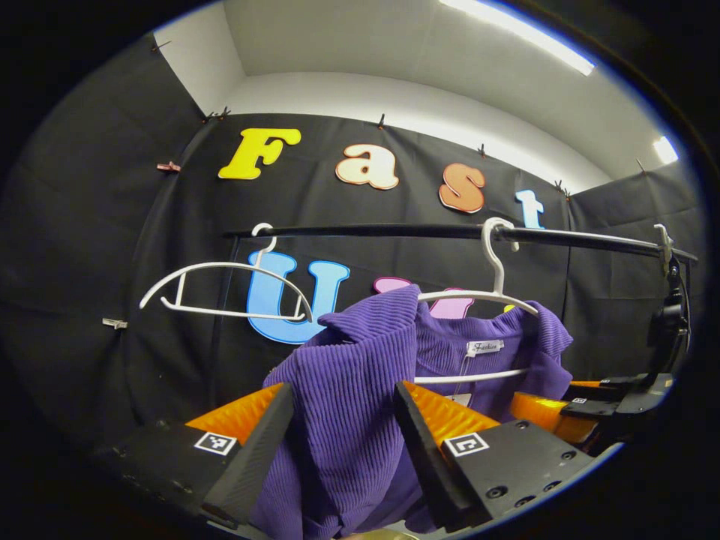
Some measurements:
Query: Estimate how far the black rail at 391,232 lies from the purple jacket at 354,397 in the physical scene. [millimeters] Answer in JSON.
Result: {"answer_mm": 212}
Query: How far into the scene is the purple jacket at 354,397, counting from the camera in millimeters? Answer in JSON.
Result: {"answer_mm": 142}
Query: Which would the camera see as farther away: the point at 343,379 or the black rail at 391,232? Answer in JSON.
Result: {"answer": "black rail at 391,232"}
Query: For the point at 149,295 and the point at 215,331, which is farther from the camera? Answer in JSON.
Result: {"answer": "point at 215,331"}
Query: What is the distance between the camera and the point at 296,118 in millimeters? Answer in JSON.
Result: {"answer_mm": 831}
